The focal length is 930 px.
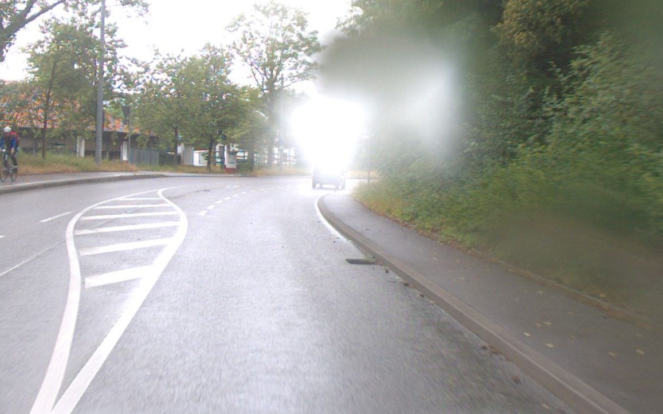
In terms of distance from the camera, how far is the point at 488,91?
16158 millimetres

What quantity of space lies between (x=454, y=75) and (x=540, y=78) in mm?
2929

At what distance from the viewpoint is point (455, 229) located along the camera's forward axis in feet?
53.1

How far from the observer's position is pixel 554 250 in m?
10.9

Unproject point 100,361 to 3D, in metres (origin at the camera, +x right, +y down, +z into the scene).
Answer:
(-1.69, 1.08, 6.76)

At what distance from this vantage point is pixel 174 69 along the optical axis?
63462mm

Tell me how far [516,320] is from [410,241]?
7708 mm

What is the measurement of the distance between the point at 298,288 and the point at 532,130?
18.4ft

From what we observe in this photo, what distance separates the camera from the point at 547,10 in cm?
1741

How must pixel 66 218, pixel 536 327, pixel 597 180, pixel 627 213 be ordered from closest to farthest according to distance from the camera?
pixel 536 327 → pixel 627 213 → pixel 597 180 → pixel 66 218

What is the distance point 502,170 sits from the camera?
48.6 ft

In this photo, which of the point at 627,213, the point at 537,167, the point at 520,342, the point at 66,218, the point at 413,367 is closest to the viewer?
the point at 413,367

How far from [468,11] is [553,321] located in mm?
10164

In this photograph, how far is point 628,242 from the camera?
953 centimetres

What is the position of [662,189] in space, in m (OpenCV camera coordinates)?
(3.22, -0.17, 9.21)

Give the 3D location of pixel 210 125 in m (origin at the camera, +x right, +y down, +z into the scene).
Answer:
(-8.50, -5.48, 64.26)

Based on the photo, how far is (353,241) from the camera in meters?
16.9

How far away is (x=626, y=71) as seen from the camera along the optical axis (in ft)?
31.9

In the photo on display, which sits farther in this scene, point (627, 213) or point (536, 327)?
point (627, 213)

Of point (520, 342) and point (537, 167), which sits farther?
point (537, 167)

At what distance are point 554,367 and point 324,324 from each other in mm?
2533

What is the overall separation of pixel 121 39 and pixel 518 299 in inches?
1803

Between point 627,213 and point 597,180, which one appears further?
point 597,180
